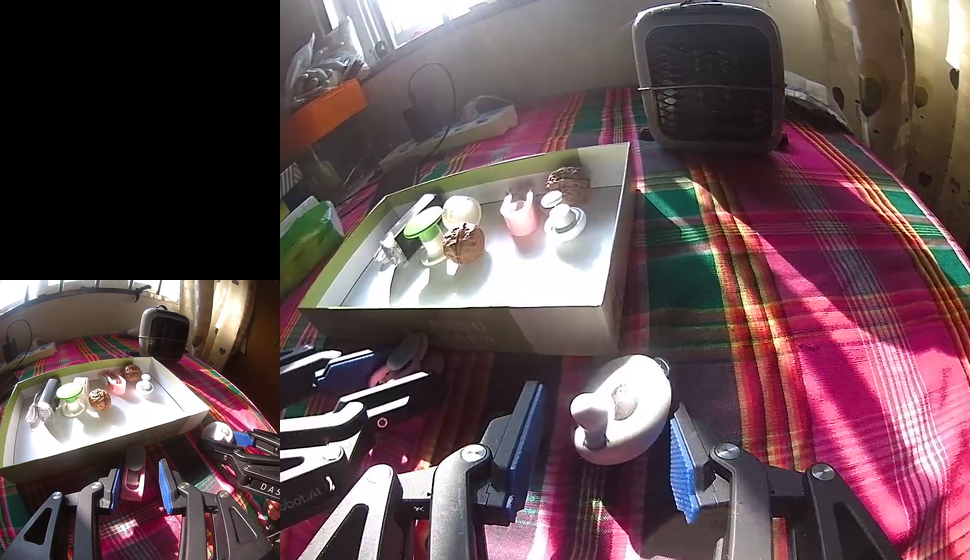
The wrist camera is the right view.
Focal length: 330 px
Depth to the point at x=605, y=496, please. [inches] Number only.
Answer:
4.0
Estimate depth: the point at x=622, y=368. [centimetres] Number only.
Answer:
10.6
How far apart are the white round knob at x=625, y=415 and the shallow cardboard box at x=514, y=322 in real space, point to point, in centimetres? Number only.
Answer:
6.1
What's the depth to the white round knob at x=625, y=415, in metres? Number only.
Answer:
0.095
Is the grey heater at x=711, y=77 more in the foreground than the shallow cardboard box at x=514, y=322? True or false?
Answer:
false
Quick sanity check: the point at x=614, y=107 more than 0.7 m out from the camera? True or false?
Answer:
false
